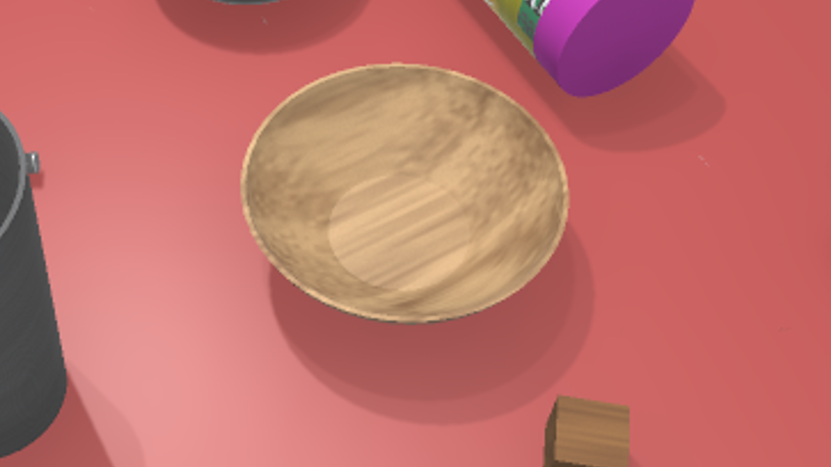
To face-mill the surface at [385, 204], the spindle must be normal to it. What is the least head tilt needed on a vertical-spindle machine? around 0°
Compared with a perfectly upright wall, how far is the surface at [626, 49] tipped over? around 0°
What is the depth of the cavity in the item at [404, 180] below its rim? around 0.027 m
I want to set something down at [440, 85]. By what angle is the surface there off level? around 61°
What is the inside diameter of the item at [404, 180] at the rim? around 0.099 m
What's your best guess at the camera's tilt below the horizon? around 54°
